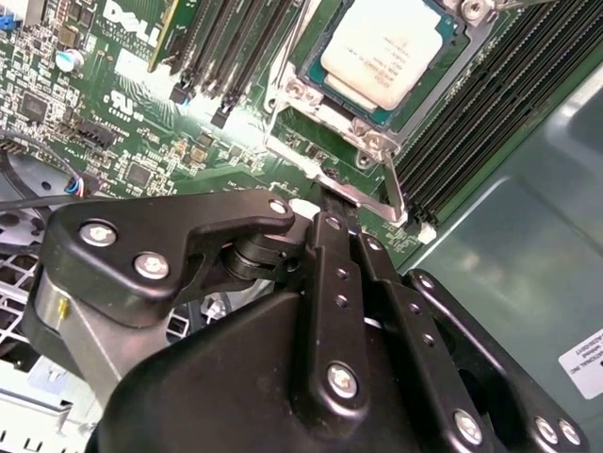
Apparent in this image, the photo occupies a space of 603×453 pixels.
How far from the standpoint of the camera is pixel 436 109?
184 mm

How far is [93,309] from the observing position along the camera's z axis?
69mm

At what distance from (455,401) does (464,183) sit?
0.157 m

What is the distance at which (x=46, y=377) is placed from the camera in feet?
0.608

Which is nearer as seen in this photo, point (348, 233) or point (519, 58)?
point (348, 233)

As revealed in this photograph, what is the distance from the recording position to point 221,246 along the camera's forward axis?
0.332 feet

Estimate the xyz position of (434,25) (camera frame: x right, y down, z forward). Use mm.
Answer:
(58, -86, 160)

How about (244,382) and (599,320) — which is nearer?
(244,382)

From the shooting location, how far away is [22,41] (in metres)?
0.171

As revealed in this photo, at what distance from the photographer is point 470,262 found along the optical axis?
190 mm

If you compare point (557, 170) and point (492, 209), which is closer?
point (557, 170)

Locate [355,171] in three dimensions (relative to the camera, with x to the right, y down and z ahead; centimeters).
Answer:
(3.0, -2.9, 20.4)

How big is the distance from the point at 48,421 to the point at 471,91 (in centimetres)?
27.1

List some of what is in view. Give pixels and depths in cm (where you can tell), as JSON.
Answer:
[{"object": "thin silver lever", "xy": [368, 202]}, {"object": "chip", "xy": [388, 45], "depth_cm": 16.3}, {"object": "closed silver cover", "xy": [325, 106], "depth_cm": 18.0}]

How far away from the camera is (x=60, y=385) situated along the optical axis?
186mm

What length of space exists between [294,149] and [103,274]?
0.475ft

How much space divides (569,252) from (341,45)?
126 mm

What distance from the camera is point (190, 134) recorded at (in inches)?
7.64
